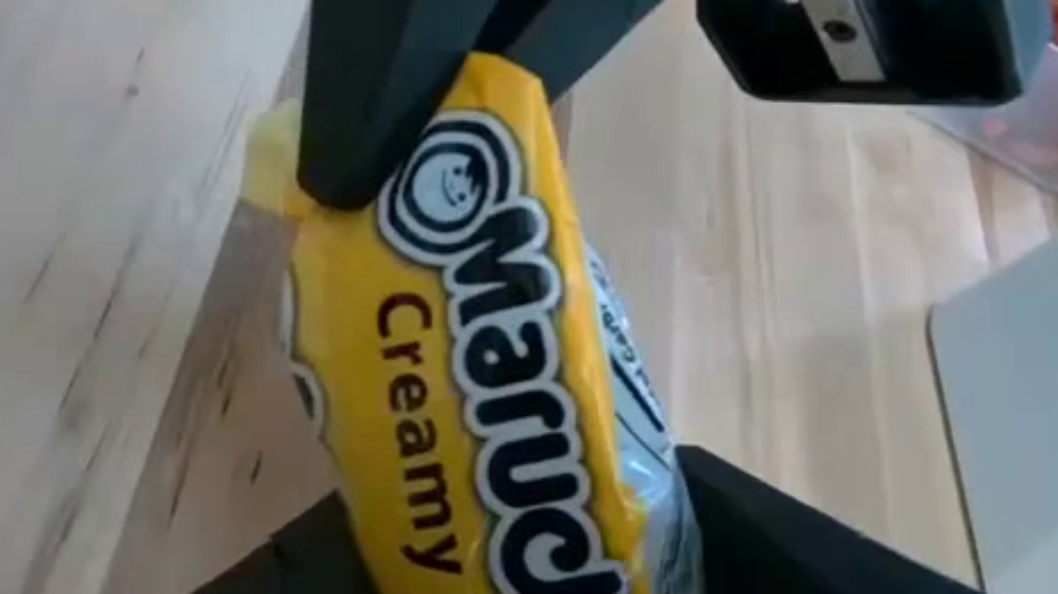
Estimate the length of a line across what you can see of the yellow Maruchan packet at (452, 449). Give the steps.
Physical size ≈ 3.4 cm
Edges: (346, 488), (645, 379)
Size in the image = sqrt((645 - 346)^2 + (488 - 379)^2) = 318 px
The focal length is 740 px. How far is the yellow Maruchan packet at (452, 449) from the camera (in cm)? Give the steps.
Distance from the camera = focal length * physical size / size in the image = 740 * 3.4 / 318 = 7.9 cm
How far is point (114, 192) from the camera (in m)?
0.165
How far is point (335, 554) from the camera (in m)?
0.072
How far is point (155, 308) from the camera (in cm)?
16.0
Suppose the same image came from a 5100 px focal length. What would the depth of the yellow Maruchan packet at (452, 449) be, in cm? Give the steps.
Distance from the camera = focal length * physical size / size in the image = 5100 * 3.4 / 318 = 54.5 cm
